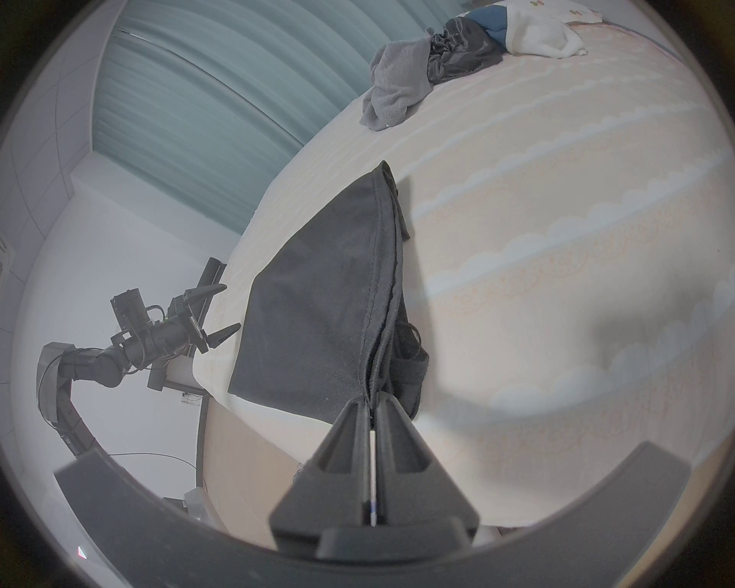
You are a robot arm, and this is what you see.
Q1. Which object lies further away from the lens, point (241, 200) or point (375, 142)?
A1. point (241, 200)

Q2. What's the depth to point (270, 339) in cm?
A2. 21.2

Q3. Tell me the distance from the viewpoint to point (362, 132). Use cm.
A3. 37.3

